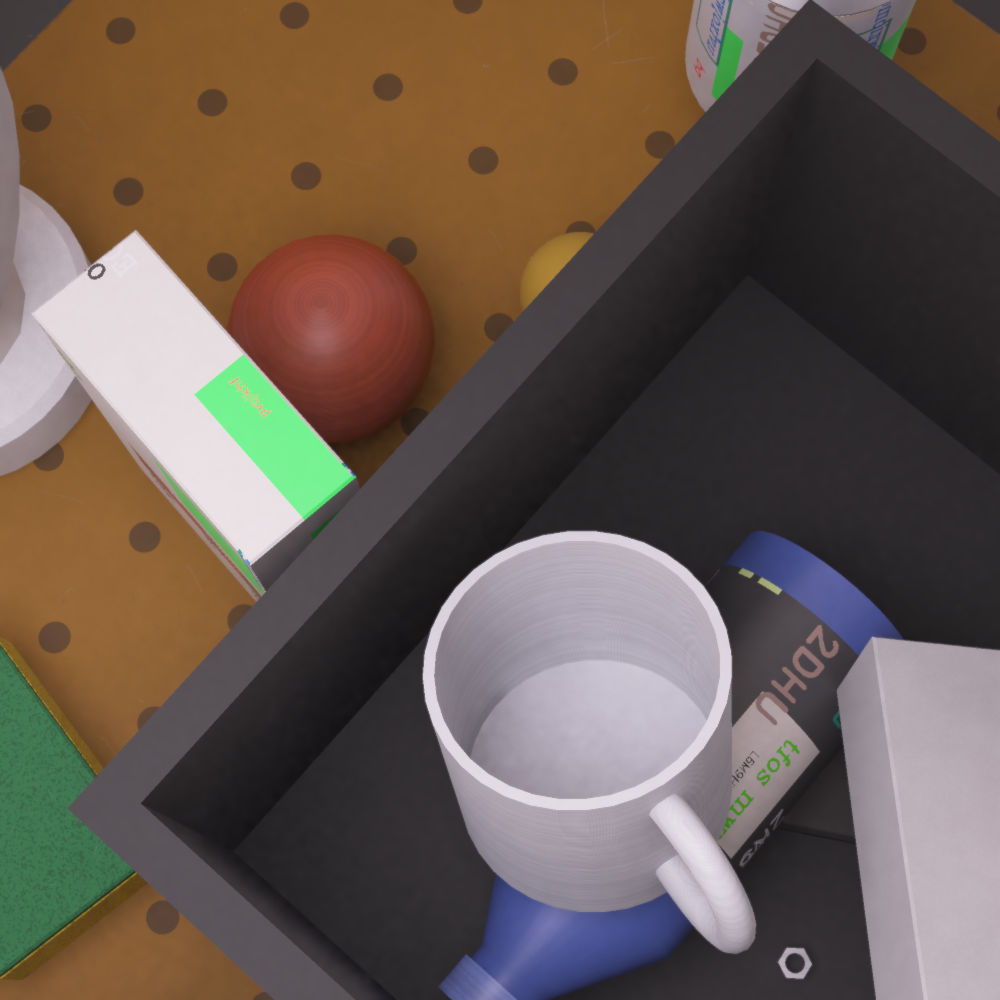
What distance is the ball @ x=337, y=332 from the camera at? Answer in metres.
0.627

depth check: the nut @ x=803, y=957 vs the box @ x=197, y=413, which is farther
nut

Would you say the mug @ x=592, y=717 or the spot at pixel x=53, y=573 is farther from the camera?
spot at pixel x=53, y=573

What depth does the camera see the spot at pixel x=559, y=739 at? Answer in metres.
0.583

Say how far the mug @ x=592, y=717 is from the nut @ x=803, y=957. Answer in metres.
0.122

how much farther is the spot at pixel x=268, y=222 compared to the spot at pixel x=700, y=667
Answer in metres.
0.156

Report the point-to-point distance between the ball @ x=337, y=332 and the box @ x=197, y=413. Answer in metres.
0.113

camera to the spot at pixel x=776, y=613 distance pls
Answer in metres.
0.596

